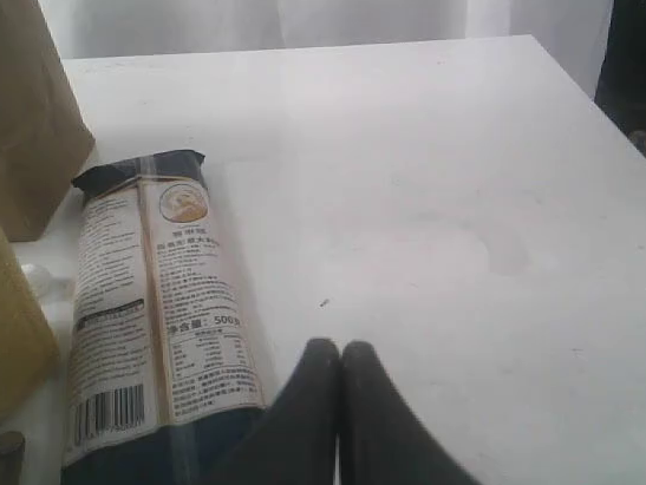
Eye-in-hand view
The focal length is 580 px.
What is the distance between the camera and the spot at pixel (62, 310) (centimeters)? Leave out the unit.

36.2

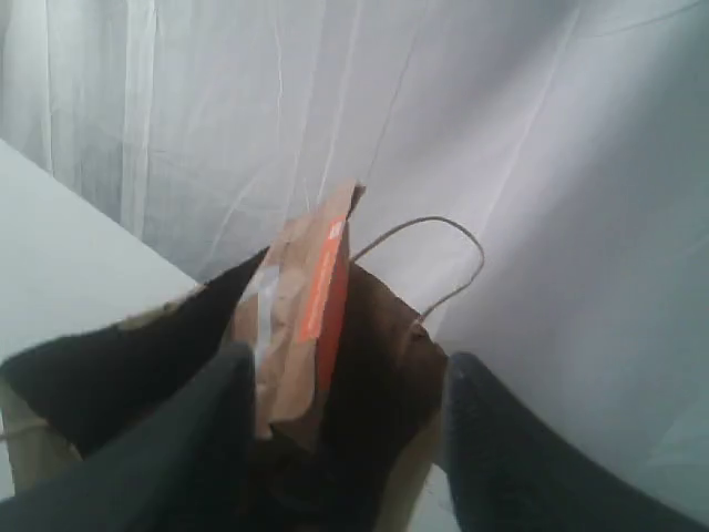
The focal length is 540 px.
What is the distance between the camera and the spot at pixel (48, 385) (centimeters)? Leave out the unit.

24.3

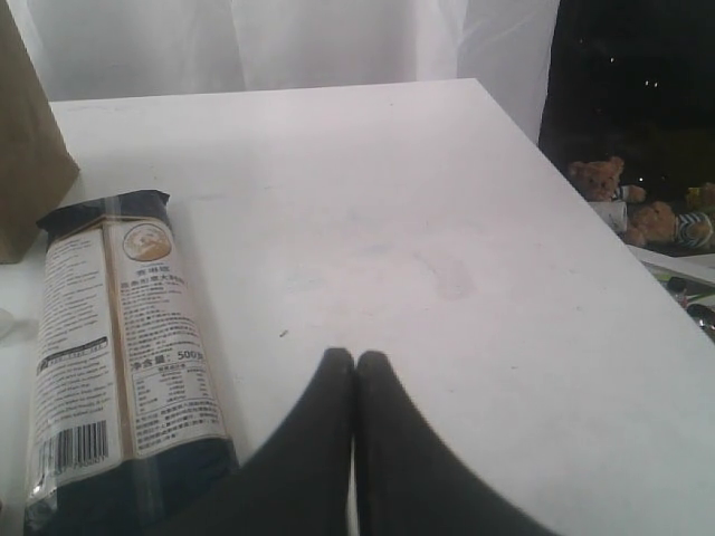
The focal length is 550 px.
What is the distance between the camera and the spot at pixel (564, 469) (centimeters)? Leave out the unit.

27.5

